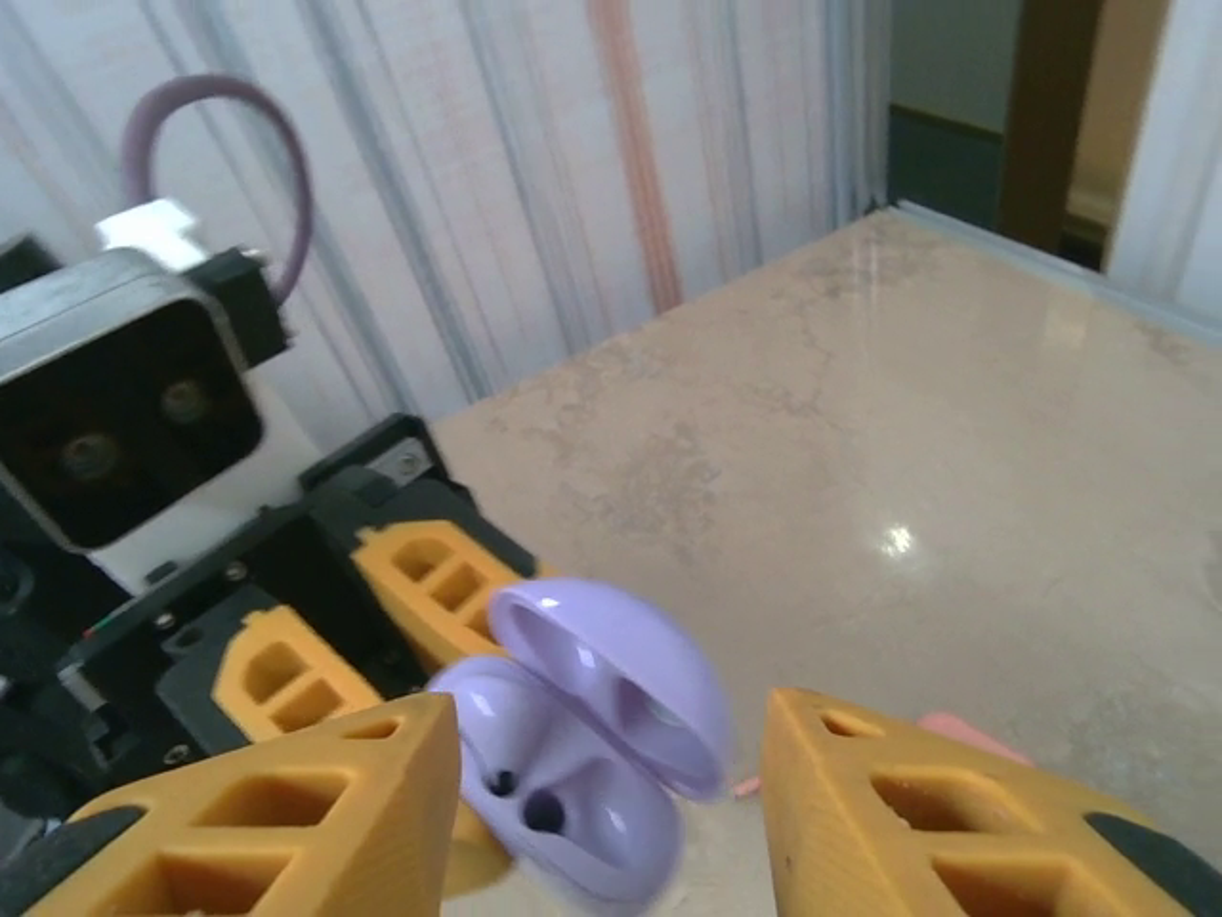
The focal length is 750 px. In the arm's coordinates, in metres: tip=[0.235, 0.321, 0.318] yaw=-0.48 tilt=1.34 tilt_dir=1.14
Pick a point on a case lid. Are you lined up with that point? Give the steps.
Case lid: pixel (592, 639)
Spot straight below the gripper: (654, 828)
Offset right in the picture ≈ -0.005 m
Offset up in the picture ≈ 0.020 m
Picture right, in the arm's axes = (cos(yaw), sin(yaw)) = (cos(-0.48), sin(-0.48)) = (0.887, -0.462)
Picture up, in the arm's axes = (-sin(yaw), cos(yaw)) = (0.462, 0.887)
Move = offset right · picture right + offset up · picture up = -0.005 · (0.887, -0.462) + 0.020 · (0.462, 0.887) = (0.005, 0.020) m
New position = tip + move = (0.235, 0.321) + (0.005, 0.020) = (0.240, 0.341) m
Length of the move = √(0.005² + 0.020²) = 0.021 m
Lined up (within 0.02 m)? 0.021 ≥ 0.02, so no
